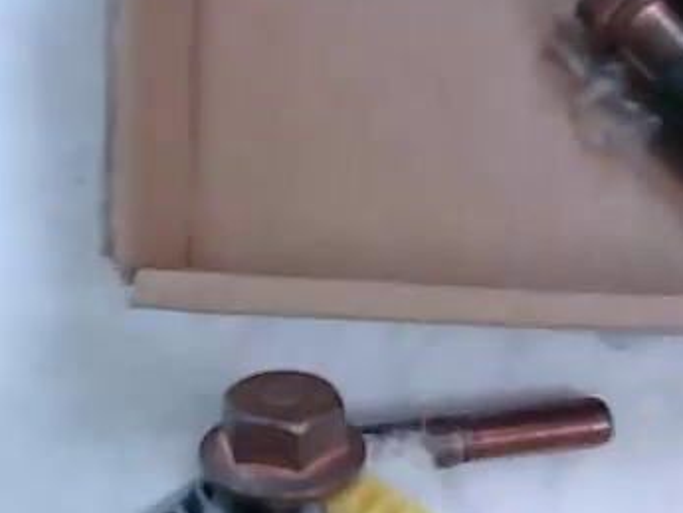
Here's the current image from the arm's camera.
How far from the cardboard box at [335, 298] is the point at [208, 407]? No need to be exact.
roughly 5 cm
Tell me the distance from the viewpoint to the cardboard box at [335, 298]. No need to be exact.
roughly 15 cm
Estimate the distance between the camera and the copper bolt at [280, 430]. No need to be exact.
roughly 11 cm
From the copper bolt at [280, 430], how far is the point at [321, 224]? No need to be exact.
roughly 8 cm
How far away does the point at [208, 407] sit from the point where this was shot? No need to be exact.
roughly 18 cm
